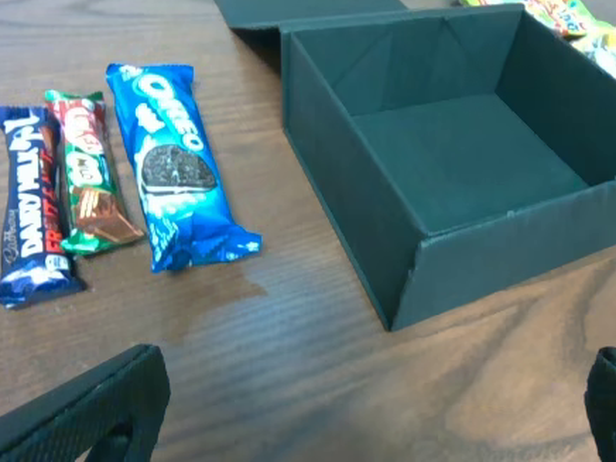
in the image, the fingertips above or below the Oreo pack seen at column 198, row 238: Below
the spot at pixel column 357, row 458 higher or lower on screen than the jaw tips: Lower
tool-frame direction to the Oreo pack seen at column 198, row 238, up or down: Down
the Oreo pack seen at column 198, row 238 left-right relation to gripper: Left
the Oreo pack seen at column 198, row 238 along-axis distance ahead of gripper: 5.3 in
